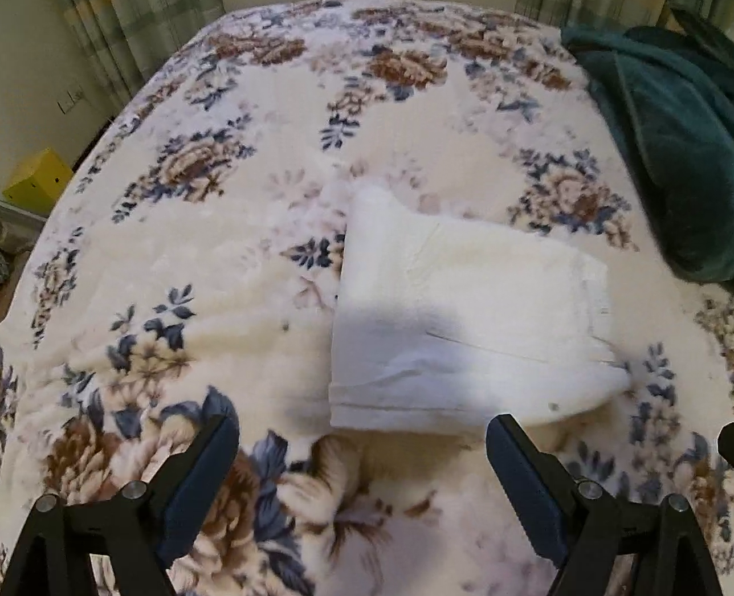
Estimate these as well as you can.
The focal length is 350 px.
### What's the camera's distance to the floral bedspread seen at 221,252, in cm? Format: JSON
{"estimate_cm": 27}

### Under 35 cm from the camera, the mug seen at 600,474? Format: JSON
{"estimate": null}

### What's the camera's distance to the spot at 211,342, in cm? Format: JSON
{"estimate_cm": 24}

